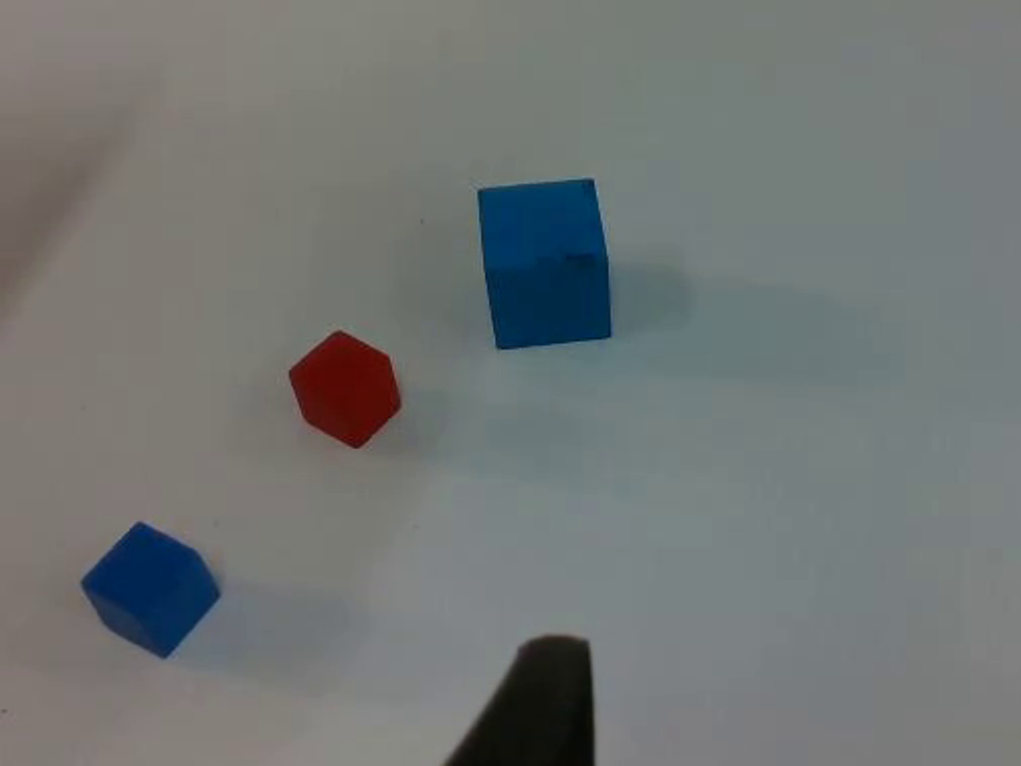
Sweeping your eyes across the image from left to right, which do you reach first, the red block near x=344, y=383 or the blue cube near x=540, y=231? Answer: the red block
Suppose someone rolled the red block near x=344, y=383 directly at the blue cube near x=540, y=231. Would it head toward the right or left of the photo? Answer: right
